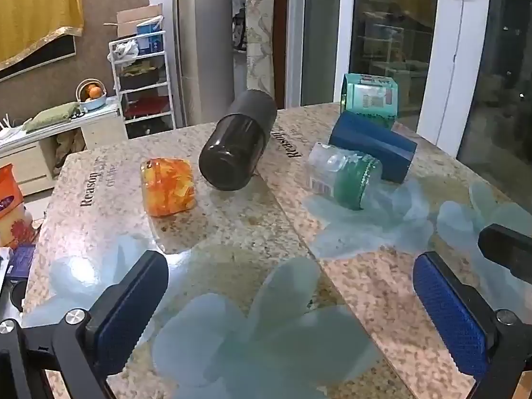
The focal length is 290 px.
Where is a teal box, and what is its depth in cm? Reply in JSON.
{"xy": [369, 96], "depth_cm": 47.1}
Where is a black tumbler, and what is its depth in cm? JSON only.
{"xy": [230, 155], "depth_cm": 33.6}
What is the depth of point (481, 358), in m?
0.055
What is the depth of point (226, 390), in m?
0.167
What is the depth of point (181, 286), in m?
0.244
